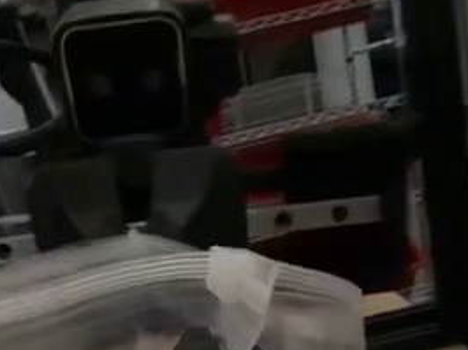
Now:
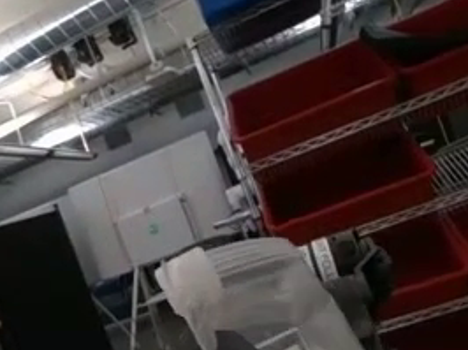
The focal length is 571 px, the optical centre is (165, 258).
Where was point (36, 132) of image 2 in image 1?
out of view
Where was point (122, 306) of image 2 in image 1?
out of view
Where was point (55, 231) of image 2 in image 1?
out of view
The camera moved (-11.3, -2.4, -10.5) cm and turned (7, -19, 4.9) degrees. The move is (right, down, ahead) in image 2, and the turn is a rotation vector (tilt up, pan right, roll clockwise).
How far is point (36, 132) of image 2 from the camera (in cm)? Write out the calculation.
Same point in image 1: out of view, so can't triangulate
Depth ~ 515.2 cm
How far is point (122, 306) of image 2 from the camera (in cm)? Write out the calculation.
Same point in image 1: out of view, so can't triangulate
Depth ~ 516.0 cm
